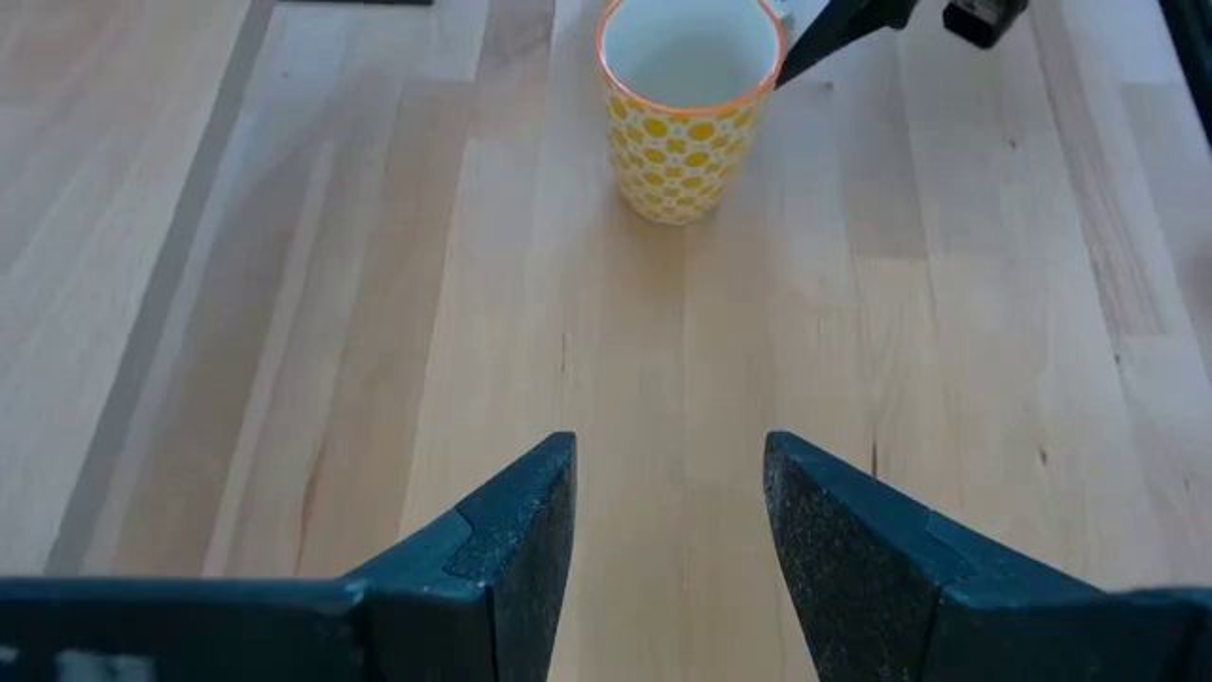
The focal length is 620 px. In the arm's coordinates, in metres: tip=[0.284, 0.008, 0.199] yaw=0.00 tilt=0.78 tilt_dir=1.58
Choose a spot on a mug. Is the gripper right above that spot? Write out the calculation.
Mug: pixel (692, 53)
Going straight down, the gripper lands at: (637, 564)
Error right in the picture: about 0.030 m
Error up in the picture: about 0.243 m
Picture right, in the arm's axes = (cos(yaw), sin(yaw)) = (cos(0.00), sin(0.00)) = (1.000, 0.000)
Picture up, in the arm's axes = (-sin(yaw), cos(yaw)) = (0.000, 1.000)
Move = error right * picture right + error up * picture up = 0.030 * (1.000, 0.000) + 0.243 * (0.000, 1.000) = (0.030, 0.243) m
Goal = tip + move = (0.284, 0.008) + (0.030, 0.243) = (0.314, 0.251) m
Distance to move = sqrt(0.030^2 + 0.243^2) = 0.245 m
Lined up (within 0.02 m)? 0.245 >= 0.02, so no
